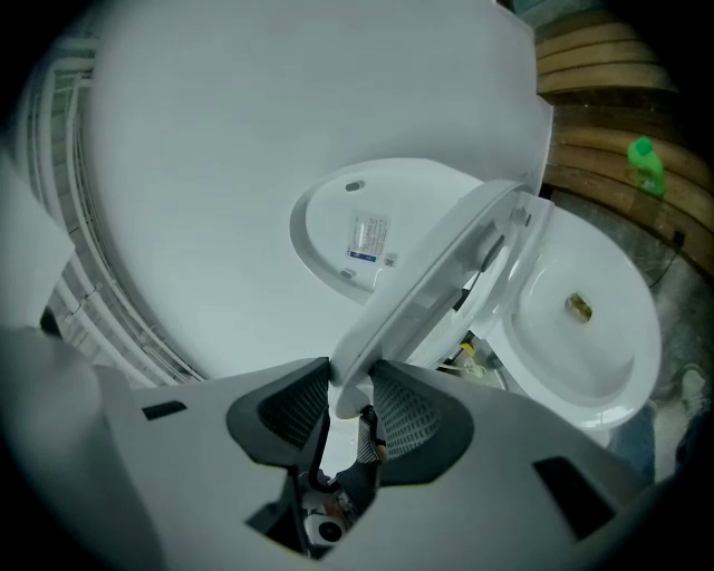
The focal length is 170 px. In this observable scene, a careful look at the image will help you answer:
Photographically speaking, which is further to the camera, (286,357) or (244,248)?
(286,357)

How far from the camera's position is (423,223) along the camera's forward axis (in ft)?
1.372

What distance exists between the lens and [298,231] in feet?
1.631

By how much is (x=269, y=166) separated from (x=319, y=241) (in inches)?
10.70

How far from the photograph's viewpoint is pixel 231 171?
1.330 feet

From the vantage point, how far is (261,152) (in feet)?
1.237

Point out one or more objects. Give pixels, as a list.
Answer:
- green bottle (643, 162)

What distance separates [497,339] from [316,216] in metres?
0.600

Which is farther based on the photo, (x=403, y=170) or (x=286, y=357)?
(x=286, y=357)

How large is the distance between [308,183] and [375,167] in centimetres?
19.7

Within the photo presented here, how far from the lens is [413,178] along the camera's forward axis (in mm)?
353

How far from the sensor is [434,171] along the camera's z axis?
308 millimetres

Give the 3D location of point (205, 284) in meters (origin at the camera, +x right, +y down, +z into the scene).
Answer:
(-0.728, 0.013, 0.680)

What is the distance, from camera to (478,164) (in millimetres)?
382

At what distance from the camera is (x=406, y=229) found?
438 millimetres

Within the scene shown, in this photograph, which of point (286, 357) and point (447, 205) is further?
point (286, 357)

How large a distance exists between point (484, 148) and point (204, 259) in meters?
1.124

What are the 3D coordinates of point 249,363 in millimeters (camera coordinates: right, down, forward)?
(-759, 591, 1054)
